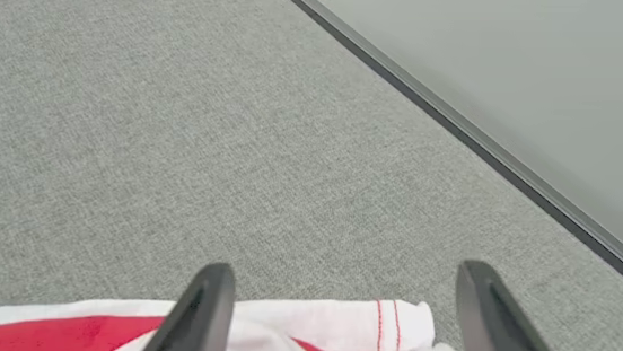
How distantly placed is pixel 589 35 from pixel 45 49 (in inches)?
18.51

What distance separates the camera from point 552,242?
0.710 feet

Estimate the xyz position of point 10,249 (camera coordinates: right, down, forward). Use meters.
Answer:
(-0.105, 0.027, 0.200)

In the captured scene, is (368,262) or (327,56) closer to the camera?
(368,262)

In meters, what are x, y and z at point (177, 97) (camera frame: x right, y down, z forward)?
(-0.063, -0.037, 0.278)

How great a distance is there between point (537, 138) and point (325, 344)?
540 mm

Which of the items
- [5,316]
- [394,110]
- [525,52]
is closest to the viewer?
[5,316]

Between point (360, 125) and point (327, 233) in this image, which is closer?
point (327, 233)

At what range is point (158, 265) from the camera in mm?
196

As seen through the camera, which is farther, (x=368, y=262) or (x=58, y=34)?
(x=58, y=34)

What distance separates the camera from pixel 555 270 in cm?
20.5

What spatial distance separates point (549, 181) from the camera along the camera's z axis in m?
0.639

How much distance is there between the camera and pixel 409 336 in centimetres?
16.5

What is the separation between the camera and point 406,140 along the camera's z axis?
10.35 inches

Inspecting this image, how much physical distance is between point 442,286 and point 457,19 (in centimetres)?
54.8

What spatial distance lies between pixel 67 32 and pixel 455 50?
0.492m

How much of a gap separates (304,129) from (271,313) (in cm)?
11.3

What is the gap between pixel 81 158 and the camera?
0.240 m

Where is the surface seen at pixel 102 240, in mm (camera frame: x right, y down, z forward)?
(-75, 24, 205)

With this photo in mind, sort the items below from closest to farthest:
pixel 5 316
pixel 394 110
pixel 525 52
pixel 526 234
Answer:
pixel 5 316
pixel 526 234
pixel 394 110
pixel 525 52

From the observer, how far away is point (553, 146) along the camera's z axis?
62.0cm

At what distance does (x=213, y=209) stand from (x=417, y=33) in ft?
1.934

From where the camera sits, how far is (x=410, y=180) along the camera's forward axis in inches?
9.43
